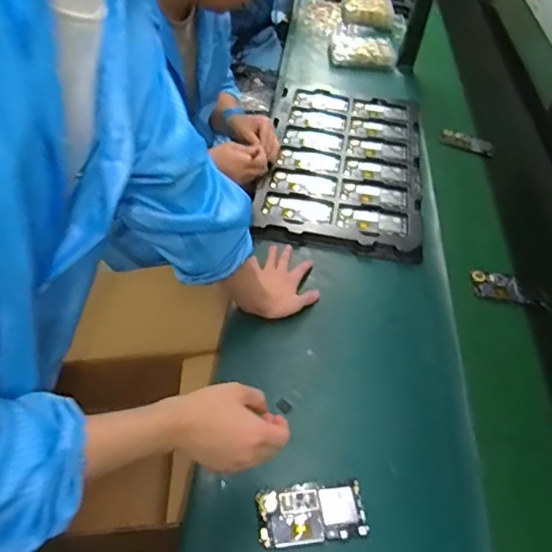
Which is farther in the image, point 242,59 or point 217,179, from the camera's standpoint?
point 242,59

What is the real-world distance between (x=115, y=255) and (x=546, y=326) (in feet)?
3.583

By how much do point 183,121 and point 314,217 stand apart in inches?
19.25

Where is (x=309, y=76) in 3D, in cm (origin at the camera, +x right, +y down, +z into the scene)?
(8.8, -52.2, 143.2)

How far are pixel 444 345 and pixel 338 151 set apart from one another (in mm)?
532

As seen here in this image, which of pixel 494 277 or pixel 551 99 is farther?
pixel 551 99

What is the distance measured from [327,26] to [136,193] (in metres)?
1.327

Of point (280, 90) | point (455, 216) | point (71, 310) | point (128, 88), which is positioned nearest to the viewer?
point (128, 88)

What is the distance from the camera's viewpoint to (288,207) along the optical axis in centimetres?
104.3

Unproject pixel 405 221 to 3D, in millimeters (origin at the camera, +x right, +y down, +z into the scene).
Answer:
(243, -102, 1028)

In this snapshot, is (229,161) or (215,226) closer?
(215,226)

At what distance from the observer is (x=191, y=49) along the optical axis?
3.466 feet

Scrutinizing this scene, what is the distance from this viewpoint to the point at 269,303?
831 mm

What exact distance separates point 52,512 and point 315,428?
43.0cm

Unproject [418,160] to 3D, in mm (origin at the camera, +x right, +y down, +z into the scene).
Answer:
(310, -252, 1189)

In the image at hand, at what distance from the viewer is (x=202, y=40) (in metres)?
1.068

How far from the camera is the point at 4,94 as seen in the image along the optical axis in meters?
0.247

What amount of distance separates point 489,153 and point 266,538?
3.411 ft

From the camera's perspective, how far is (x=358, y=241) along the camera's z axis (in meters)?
0.994

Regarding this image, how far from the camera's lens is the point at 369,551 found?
622 mm

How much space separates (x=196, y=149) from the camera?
1.924 feet

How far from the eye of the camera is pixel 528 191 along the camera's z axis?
1.459m

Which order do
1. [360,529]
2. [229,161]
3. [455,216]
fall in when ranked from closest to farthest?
[360,529]
[229,161]
[455,216]
